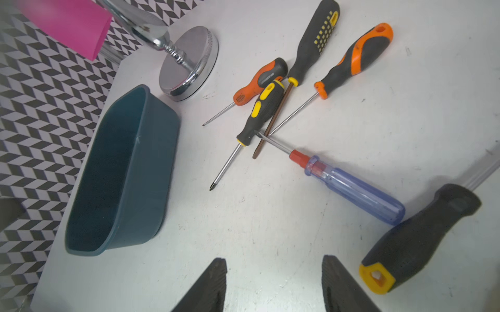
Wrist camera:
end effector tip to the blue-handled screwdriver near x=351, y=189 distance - 8.9 centimetres
